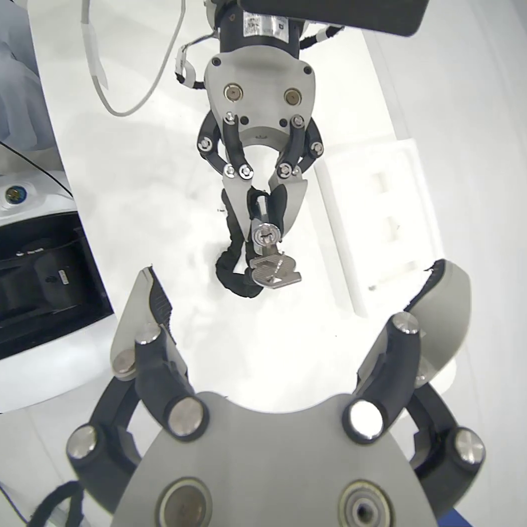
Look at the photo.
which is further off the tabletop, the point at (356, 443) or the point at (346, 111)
The point at (356, 443)
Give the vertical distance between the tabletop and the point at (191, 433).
About 0.367 m
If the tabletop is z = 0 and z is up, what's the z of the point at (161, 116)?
About 0.000 m
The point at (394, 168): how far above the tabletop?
About 0.031 m
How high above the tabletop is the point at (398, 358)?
About 0.361 m
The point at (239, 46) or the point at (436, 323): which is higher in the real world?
The point at (436, 323)
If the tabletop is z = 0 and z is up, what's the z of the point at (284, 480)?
About 0.377 m
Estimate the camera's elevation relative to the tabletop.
About 0.423 m
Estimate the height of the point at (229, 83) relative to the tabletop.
About 0.269 m
